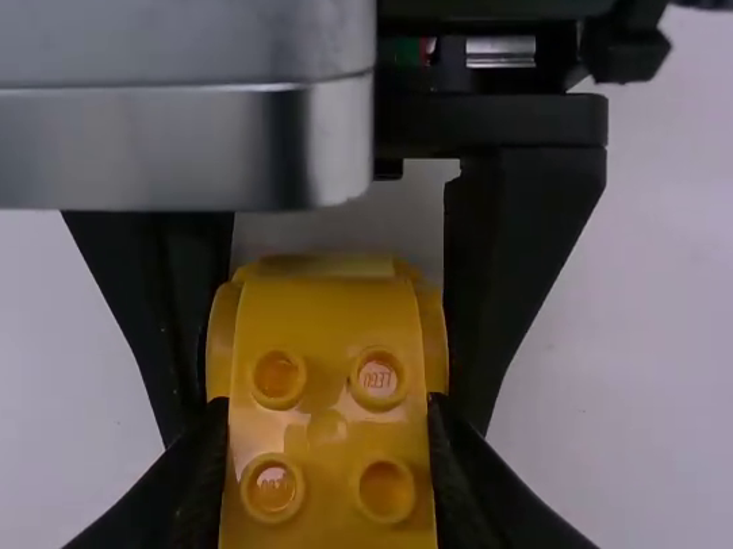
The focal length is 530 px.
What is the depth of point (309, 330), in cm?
8.9
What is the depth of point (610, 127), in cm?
19.0
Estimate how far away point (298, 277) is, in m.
0.099
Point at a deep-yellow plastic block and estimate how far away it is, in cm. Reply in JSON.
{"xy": [329, 349], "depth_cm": 8.7}
